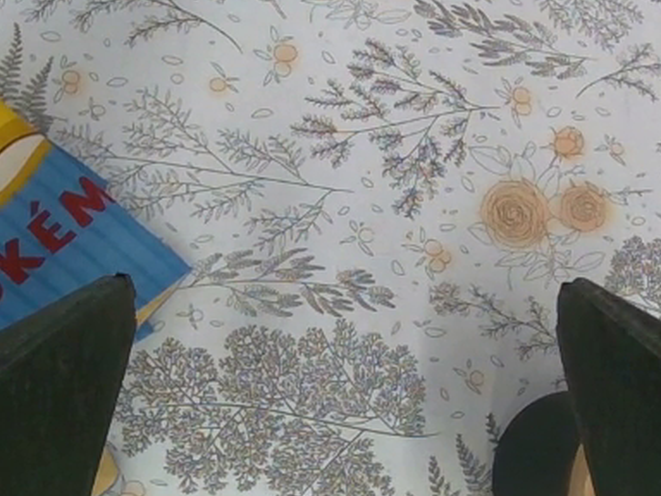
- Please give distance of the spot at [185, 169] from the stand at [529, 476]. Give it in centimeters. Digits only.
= 23.3
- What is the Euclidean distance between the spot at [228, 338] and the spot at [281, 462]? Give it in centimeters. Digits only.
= 6.6
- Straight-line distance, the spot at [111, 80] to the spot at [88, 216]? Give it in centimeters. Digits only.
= 8.2
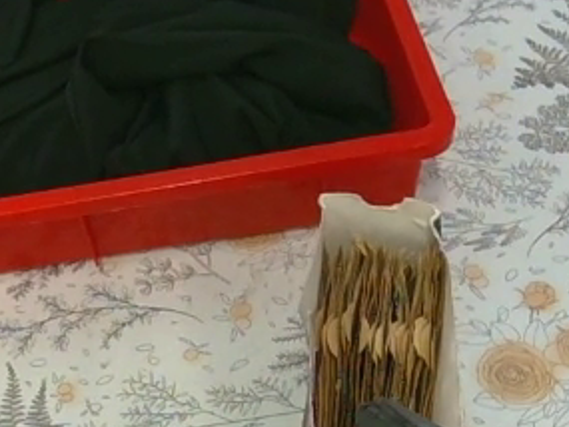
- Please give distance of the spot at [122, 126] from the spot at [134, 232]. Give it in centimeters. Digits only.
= 6.9
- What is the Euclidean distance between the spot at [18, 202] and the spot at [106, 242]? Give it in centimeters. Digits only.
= 7.2
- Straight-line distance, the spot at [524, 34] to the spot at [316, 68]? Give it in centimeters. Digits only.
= 19.3
